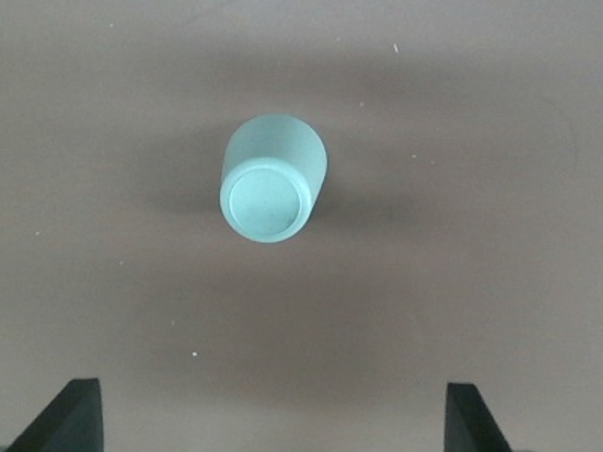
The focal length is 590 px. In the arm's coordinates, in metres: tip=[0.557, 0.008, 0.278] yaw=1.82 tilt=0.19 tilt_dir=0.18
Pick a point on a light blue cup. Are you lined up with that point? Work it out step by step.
Light blue cup: at (276, 160)
Spot straight below the gripper: (301, 187)
Gap right in the image: about -0.014 m
Gap up in the image: about 0.016 m
Image right, in the arm's axes = (cos(yaw), sin(yaw)) = (cos(1.82), sin(1.82)) = (-0.247, 0.969)
Image up, in the arm's axes = (-sin(yaw), cos(yaw)) = (-0.969, -0.247)
Move = gap right * image right + gap up * image up = -0.014 * (-0.247, 0.969) + 0.016 * (-0.969, -0.247) = (-0.012, -0.018) m
Goal = tip + move = (0.557, 0.008) + (-0.012, -0.018) = (0.545, -0.010) m
Distance to move = sqrt((-0.012)^2 + (-0.018)^2) = 0.022 m
Lined up (within 0.02 m)? 0.022 >= 0.02, so no
